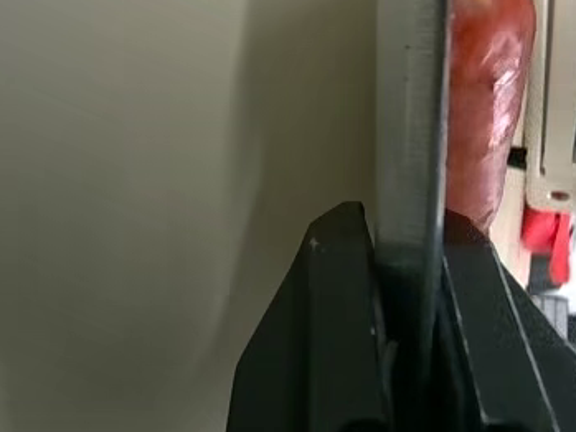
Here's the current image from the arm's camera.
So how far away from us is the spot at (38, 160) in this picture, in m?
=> 0.075 metres
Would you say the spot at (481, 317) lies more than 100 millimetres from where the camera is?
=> No
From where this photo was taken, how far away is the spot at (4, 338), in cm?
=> 7.6 centimetres
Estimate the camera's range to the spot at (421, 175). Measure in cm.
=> 6.6 centimetres
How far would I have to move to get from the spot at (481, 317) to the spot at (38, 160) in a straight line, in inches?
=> 2.0 inches
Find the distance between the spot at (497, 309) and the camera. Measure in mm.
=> 64 millimetres
